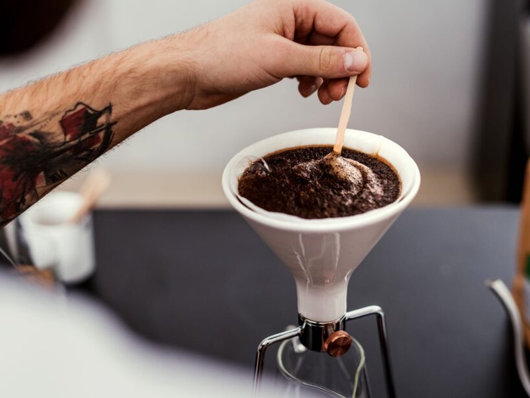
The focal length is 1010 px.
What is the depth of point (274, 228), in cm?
58.2
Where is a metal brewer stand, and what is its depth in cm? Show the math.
Pixel: (329, 341)
Opposite edges: (257, 346), (387, 337)
Span in the image = √((387 − 257)² + (346 − 337)²) = 130 px
Physical span ≈ 8.4 cm
Distance from the camera = focal length × physical span / span in the image = 1010 × 8.4 / 130 = 65.3 cm
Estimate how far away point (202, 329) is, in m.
0.894
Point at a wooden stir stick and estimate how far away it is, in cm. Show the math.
Pixel: (345, 113)
Opposite edges: (336, 153), (360, 46)
Span in the image = √((360 − 336)² + (153 − 46)²) = 110 px
Physical span ≈ 7.0 cm
Distance from the camera = focal length × physical span / span in the image = 1010 × 7.0 / 110 = 64.3 cm
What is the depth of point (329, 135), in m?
0.666
